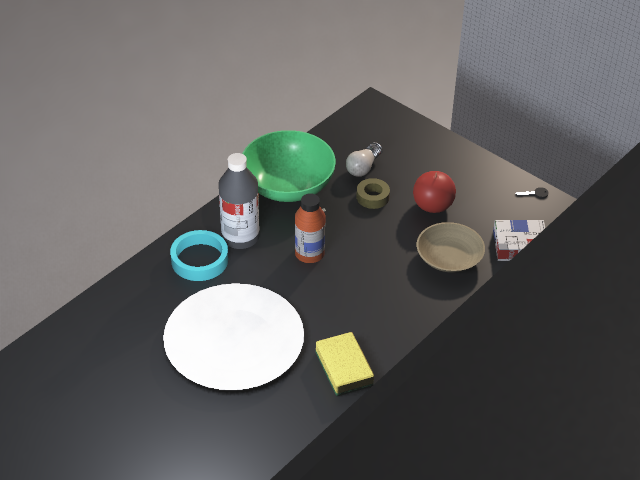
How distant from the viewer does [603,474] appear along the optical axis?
2.142m

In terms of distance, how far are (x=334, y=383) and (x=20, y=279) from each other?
1606 mm

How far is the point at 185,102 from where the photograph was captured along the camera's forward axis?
3.792 m

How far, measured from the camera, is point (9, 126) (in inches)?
145.78

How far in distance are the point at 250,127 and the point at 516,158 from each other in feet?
3.905

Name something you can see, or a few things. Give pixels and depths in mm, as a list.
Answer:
- bulb [363,160]: 2206 mm
- bottle [310,230]: 2031 mm

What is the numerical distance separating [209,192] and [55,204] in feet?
1.391

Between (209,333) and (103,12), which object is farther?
(103,12)

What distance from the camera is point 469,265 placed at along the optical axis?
6.795ft

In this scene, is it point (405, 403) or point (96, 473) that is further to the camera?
point (96, 473)

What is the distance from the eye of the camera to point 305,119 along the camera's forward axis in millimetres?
3742

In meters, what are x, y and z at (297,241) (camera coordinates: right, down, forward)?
(-0.037, 0.002, 2.063)

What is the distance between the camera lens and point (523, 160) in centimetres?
270.3

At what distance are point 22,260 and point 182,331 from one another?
1.472 m

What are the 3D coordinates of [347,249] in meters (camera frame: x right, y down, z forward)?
(0.046, 0.016, 2.108)

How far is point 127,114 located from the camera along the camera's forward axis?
3749 mm

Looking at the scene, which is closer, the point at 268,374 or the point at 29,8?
the point at 268,374

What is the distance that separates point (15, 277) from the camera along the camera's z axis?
327.2 cm
